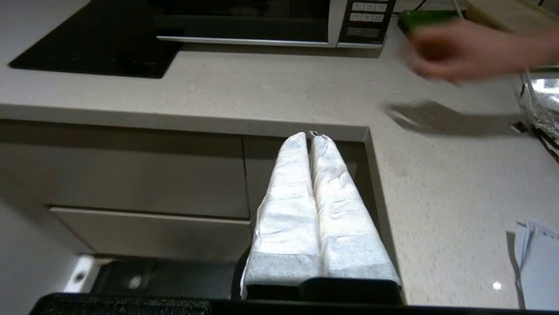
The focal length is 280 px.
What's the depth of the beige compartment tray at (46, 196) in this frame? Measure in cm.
Not found.
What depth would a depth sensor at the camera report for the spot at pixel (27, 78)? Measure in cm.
59 cm.
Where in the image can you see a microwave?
(279, 26)
